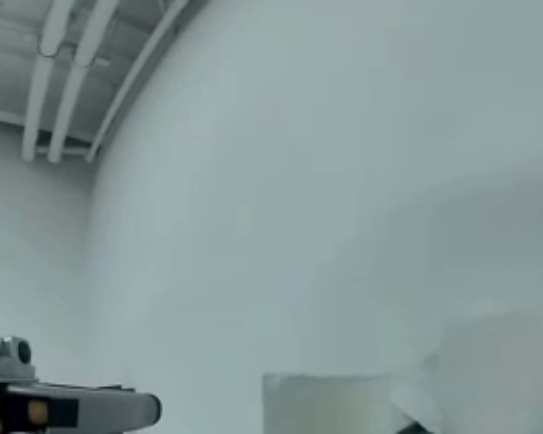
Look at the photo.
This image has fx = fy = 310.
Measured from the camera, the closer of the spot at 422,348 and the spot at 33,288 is the spot at 422,348.
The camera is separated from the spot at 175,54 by 1.43 meters.
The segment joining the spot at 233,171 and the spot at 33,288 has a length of 1.91 meters.
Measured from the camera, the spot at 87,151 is 2.25 meters away.
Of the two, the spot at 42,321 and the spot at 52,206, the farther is the spot at 52,206.
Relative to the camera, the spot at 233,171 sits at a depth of 0.70 meters.
